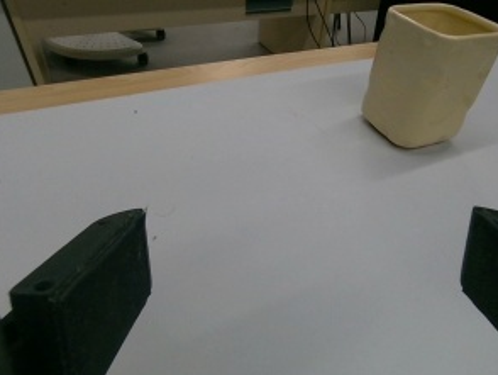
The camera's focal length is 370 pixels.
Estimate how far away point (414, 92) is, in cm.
31.4
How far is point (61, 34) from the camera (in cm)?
122.8
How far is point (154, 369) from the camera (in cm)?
19.2
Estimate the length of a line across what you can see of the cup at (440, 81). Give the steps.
Actual size ≈ 10.0 cm
Opposite edges: (376, 51), (476, 98)
Apparent size = √((476 - 376)² + (98 - 51)²) = 110 px
